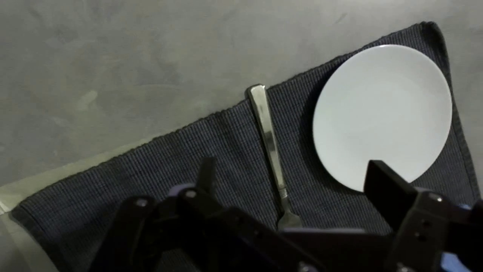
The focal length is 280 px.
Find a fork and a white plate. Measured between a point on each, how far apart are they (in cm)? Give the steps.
Fork: at (274, 155), depth ~ 25.9 cm
White plate: at (382, 117), depth ~ 26.6 cm
Difference in the image plane ~ 11.1 cm
Depth difference = 26.6 - 25.9 = 0.7 cm
Total distance = sqrt(difference in the image plane**2 + depth difference**2) = sqrt(11.1**2 + 0.7**2) = 11.1 cm
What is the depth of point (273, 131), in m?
0.257
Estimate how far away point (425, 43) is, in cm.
26.4
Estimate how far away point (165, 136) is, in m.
0.247
